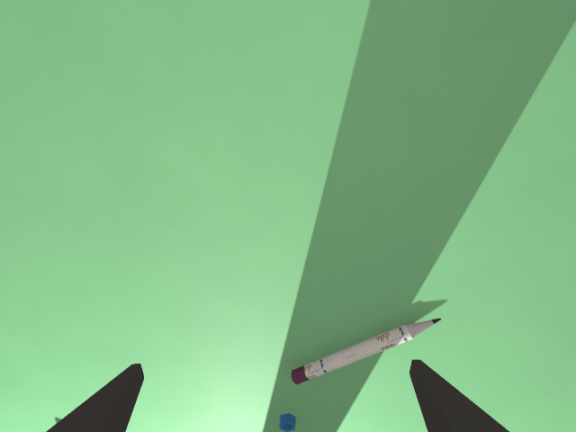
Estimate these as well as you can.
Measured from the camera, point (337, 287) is 26.9 centimetres away.
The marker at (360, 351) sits 28.3 centimetres from the camera.
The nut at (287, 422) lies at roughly 33.1 centimetres from the camera.
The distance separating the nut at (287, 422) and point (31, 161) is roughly 32.7 centimetres.
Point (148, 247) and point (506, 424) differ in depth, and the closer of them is point (148, 247).
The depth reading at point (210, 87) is 20.7 centimetres.
